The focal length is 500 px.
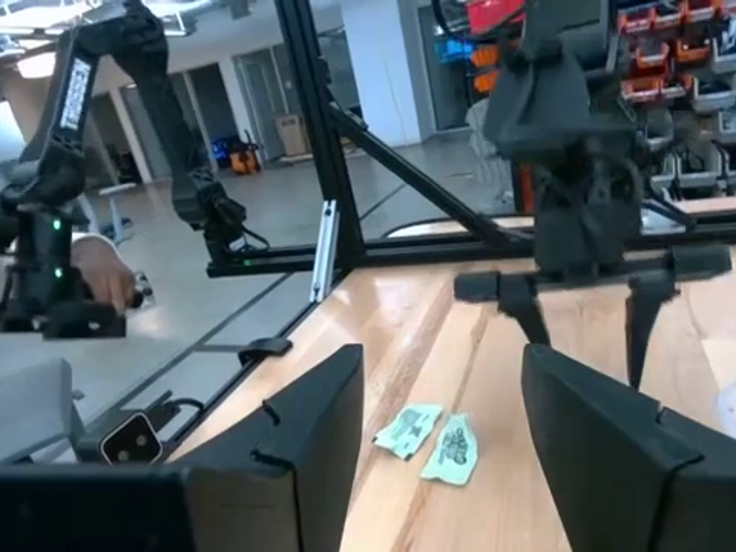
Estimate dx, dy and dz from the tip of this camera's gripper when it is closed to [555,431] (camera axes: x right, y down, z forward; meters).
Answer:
(0.017, 0.009, -0.022)

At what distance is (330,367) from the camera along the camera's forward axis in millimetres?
92

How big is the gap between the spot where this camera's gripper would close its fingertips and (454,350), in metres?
0.379

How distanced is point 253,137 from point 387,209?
2.138m

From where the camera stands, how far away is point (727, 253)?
0.306 m

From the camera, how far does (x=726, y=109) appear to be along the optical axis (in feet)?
5.866

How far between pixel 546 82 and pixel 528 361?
241 millimetres

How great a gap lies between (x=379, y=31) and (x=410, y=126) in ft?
3.107

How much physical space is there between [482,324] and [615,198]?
249mm

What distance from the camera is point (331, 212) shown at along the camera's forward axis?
70.9 centimetres

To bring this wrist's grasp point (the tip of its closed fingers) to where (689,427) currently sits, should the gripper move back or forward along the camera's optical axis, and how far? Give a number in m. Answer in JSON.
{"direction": "back", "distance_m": 0.043}

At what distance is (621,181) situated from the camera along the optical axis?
11.21 inches

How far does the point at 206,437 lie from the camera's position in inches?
17.20

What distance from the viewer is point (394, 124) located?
5.114 m

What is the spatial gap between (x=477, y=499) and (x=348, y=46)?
531.1cm

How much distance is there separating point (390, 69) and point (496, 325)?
4919 mm

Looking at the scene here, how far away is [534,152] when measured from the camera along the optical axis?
28.6 centimetres

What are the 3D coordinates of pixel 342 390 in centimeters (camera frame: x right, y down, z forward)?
(-0.4, 1.9, 8.2)

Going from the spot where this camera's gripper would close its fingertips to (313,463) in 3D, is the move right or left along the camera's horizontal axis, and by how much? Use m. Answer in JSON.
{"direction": "left", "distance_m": 0.023}

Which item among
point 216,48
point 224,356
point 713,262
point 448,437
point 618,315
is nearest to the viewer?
point 713,262

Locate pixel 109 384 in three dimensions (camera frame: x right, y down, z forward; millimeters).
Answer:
(-1262, 530, 2482)

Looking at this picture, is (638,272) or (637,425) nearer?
(637,425)

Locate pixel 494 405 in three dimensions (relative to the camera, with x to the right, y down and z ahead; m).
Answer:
(0.101, 0.103, 0.388)

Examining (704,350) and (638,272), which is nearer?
(638,272)

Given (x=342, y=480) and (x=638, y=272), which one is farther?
(x=638, y=272)

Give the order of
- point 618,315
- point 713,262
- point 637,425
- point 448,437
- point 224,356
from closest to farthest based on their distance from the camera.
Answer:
point 637,425
point 713,262
point 448,437
point 618,315
point 224,356

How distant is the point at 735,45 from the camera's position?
1682 mm
